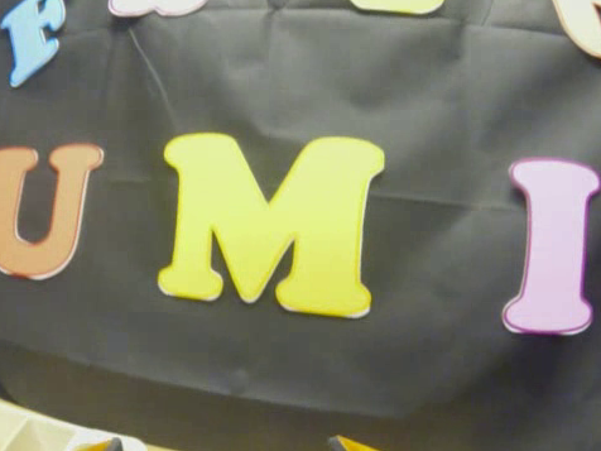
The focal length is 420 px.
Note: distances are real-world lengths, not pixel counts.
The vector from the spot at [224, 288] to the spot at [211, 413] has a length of 26.6 cm.
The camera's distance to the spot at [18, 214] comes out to 67.5 cm.
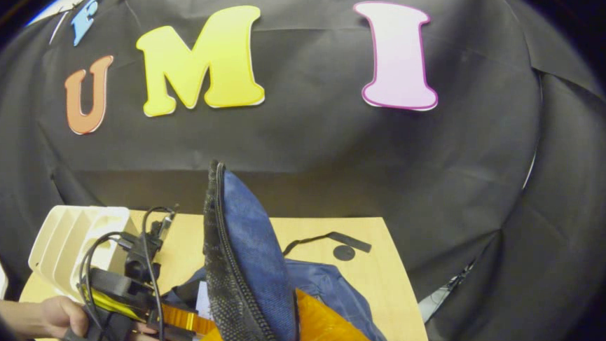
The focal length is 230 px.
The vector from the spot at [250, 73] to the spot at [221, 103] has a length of 10.8 cm.
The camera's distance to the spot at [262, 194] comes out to 63.0 cm.
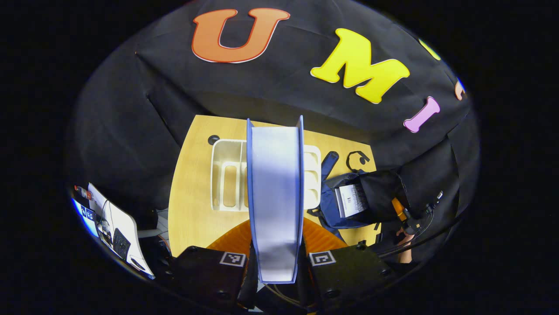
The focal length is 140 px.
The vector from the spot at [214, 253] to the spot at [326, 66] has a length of 51.1 cm.
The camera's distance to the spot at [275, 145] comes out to 9.8 cm.
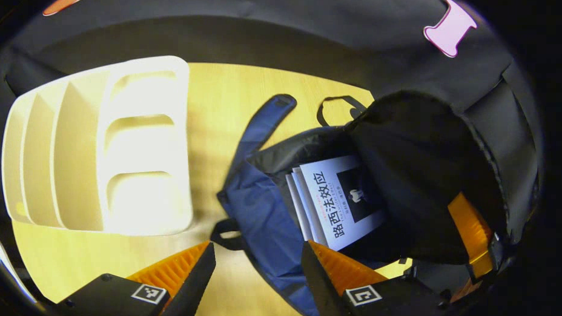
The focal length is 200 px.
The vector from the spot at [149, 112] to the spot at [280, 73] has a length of 42.7 cm.
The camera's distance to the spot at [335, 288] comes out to 7.5 cm.
